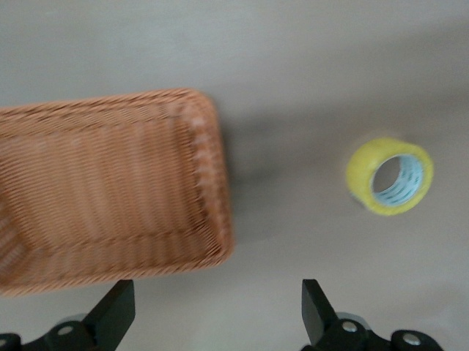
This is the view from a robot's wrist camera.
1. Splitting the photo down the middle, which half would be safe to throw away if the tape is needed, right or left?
Left
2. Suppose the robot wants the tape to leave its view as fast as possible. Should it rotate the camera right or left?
Left
